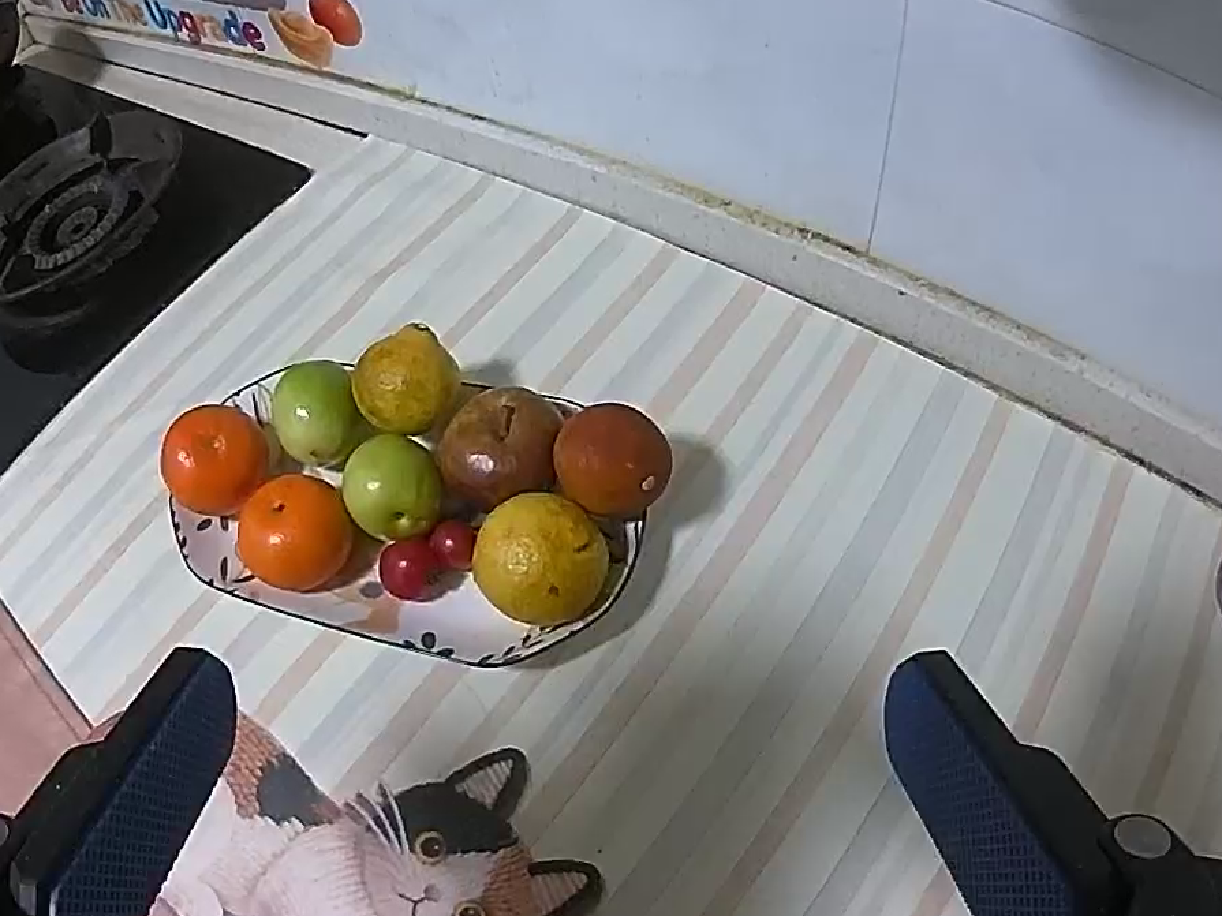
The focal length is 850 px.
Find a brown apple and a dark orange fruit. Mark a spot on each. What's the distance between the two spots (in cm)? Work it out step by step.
Brown apple: at (503, 448), depth ≈ 41.2 cm
Dark orange fruit: at (612, 459), depth ≈ 38.5 cm
Difference in the image plane ≈ 5.2 cm
Depth difference = 41.2 - 38.5 = 2.7 cm
Straight-line distance = √(difference in the image plane² + depth difference²) = √(5.2² + 2.7²) = 5.9 cm
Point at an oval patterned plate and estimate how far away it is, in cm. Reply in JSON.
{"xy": [509, 646], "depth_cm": 39.6}
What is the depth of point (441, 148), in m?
0.64
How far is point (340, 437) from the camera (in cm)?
45.6
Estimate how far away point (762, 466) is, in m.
0.46
